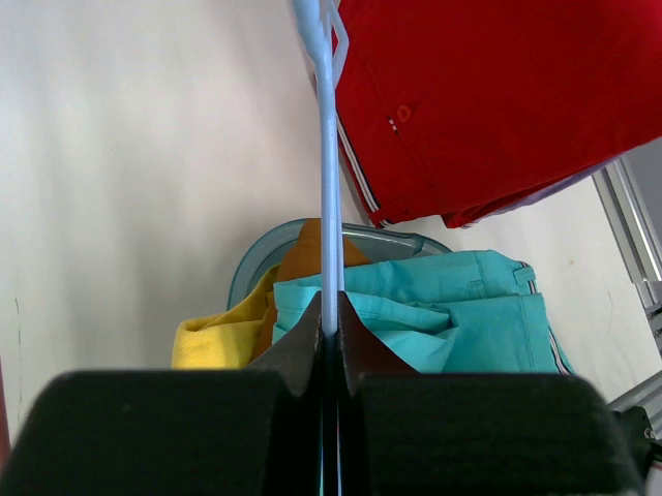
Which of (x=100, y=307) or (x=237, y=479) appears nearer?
(x=237, y=479)

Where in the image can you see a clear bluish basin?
(248, 274)

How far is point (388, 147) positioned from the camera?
38.6 cm

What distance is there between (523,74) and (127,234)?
344 mm

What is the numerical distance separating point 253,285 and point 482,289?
7.73 inches

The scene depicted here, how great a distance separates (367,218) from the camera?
1.521ft

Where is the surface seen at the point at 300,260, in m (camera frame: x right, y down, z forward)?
(-0.025, 0.007, 0.299)

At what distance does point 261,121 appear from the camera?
17.31 inches

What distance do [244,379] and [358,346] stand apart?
0.061m

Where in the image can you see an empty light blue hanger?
(329,155)

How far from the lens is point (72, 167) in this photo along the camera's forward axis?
0.359 m

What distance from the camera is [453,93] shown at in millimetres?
305

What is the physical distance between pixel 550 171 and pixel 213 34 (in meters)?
0.372

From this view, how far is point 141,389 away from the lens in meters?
0.033

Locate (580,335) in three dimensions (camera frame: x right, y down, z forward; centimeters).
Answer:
(35.0, 11.9, 56.9)

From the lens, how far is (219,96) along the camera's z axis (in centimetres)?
42.7

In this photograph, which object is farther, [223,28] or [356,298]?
[223,28]

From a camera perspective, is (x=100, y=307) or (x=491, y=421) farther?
(x=100, y=307)

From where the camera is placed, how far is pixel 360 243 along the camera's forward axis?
374 millimetres
